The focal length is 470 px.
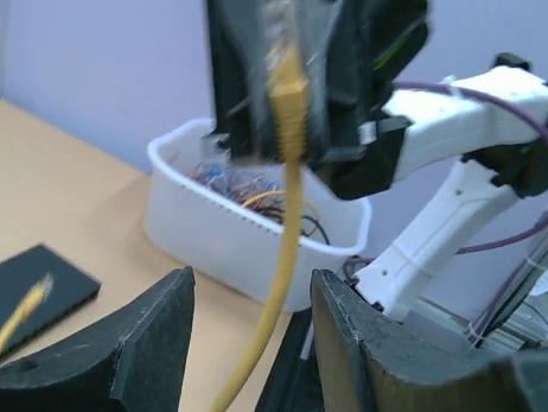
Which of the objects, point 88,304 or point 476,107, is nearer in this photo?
point 476,107

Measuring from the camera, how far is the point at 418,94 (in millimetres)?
380

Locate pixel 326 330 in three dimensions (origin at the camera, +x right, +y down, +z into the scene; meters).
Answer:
(0.013, 0.030, 0.111)

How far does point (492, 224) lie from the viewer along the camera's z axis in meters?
0.775

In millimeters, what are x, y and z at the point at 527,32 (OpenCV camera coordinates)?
(359, -245, 665)

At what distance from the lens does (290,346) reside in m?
0.633

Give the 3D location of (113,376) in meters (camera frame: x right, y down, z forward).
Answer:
(-0.026, 0.028, 0.073)

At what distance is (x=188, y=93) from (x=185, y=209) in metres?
0.292

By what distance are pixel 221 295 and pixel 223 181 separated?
19.4 centimetres

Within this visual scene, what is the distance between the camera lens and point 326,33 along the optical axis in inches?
6.59

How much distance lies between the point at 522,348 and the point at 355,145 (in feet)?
2.626

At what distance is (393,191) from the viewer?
32.32 inches

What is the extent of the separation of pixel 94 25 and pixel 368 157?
2.319 ft

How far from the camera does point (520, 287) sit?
770 mm

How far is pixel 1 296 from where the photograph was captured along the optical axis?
1.598ft

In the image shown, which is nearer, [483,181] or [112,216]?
[483,181]

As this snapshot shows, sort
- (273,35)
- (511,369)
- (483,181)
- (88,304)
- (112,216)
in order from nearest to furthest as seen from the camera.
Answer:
(511,369) < (273,35) < (483,181) < (88,304) < (112,216)

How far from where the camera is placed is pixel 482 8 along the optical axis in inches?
26.35

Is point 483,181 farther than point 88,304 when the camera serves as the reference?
No

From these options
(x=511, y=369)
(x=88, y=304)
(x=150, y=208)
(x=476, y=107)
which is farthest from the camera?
(x=150, y=208)

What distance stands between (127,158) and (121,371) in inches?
34.66

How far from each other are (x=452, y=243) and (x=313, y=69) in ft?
1.330

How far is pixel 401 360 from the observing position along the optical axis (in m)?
0.074
